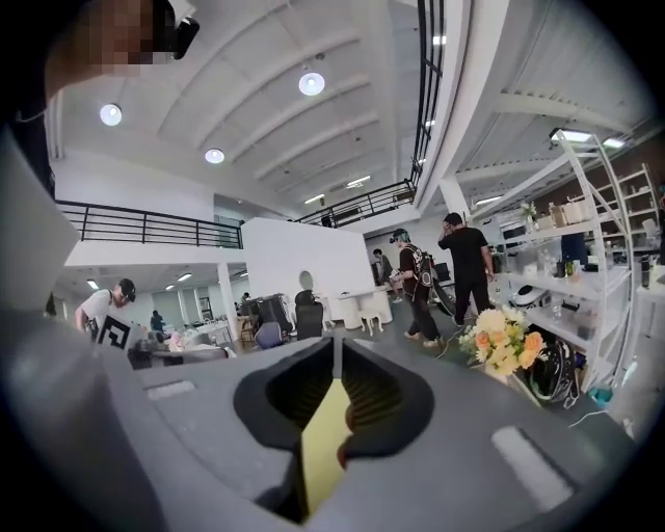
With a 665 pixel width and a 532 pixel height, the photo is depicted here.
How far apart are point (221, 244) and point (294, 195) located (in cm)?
465.6

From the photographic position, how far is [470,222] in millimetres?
1983

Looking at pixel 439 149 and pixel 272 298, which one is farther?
pixel 272 298

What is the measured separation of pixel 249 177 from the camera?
5.742 m

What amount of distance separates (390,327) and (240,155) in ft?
23.811

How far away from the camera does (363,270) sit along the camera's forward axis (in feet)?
11.745

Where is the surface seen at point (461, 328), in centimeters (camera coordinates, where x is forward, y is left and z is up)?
(189.7, -190.9, -99.9)

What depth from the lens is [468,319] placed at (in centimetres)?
206.7

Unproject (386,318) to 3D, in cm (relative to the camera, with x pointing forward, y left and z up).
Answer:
(304.5, -103.9, -114.4)

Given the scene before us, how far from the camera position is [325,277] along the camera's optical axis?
12.725 ft

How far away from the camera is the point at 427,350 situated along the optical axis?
5.690ft

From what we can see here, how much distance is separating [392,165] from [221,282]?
7847 millimetres

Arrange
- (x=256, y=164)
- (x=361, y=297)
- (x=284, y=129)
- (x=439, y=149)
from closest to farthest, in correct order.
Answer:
(x=439, y=149), (x=361, y=297), (x=284, y=129), (x=256, y=164)

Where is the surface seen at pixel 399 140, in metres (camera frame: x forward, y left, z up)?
(4.202, -2.108, 4.011)

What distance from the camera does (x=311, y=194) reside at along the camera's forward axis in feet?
26.543

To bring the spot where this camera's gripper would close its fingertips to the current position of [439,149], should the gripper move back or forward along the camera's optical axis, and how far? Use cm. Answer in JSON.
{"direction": "forward", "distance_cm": 166.3}

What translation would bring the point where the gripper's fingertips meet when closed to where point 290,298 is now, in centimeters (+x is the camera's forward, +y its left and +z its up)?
(408.4, 123.1, -94.1)

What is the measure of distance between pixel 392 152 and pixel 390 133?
889 mm

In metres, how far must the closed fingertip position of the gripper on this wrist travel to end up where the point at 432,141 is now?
2.851

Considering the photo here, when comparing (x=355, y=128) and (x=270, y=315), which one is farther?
(x=355, y=128)

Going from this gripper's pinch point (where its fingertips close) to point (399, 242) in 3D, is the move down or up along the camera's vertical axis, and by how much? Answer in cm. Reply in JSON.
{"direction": "up", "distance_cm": 32.0}

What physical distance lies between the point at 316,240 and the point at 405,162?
5.654 m

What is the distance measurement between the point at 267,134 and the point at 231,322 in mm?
6197

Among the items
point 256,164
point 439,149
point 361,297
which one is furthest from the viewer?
point 256,164

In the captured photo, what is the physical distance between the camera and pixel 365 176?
7.313 m

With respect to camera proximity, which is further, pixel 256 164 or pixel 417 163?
pixel 256 164

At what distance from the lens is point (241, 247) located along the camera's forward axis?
5.160m
